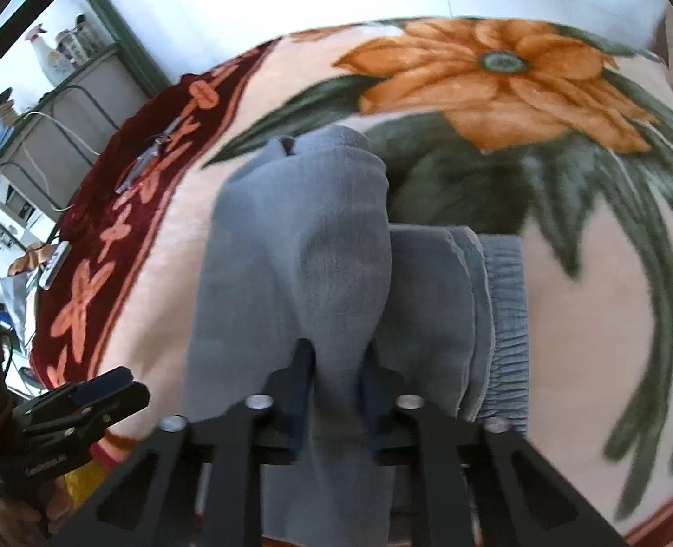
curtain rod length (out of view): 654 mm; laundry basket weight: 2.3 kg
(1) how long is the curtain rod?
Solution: 654 mm
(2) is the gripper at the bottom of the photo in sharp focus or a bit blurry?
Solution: a bit blurry
(3) Would you say pixel (186, 436) or the orange flower located at (499, 78) is farther from the camera? Answer in a sentence.
Solution: It would be the orange flower located at (499, 78).
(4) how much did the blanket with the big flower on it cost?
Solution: can't tell from a photo
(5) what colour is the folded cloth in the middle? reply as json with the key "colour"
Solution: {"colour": "grey"}
(6) Depth of pixel (368, 364) from the viewer? Tell me briefly.
Solution: Looks like 99mm.
